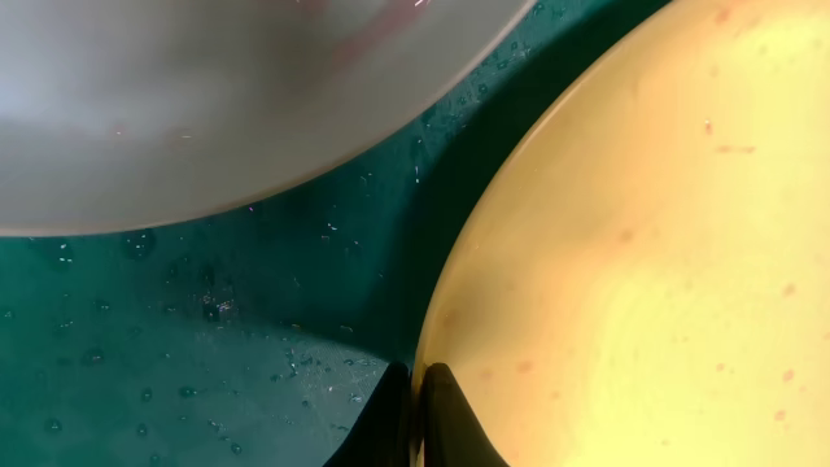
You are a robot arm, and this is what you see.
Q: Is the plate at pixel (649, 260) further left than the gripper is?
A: nope
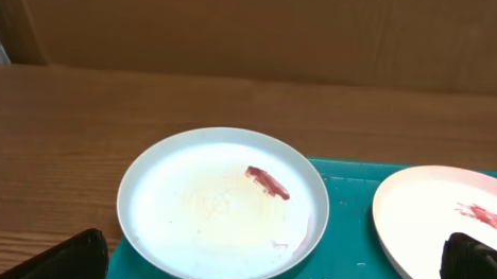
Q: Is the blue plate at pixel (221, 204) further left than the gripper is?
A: yep
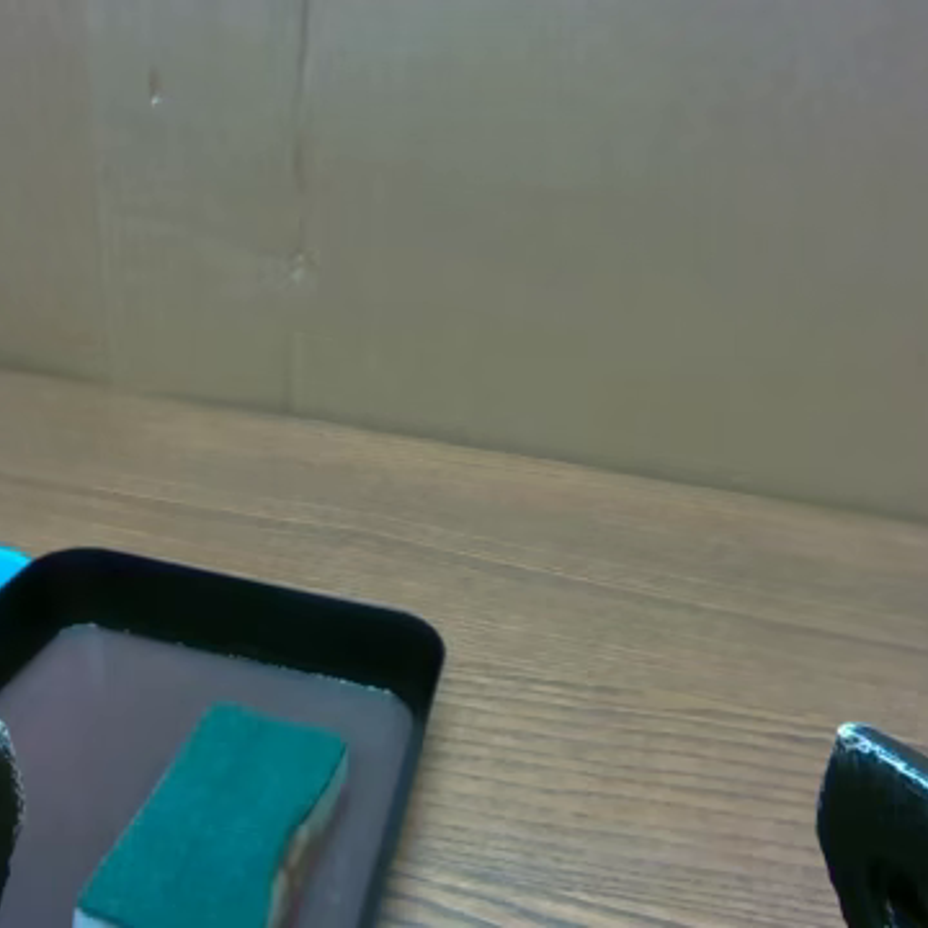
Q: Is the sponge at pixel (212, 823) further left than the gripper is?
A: yep
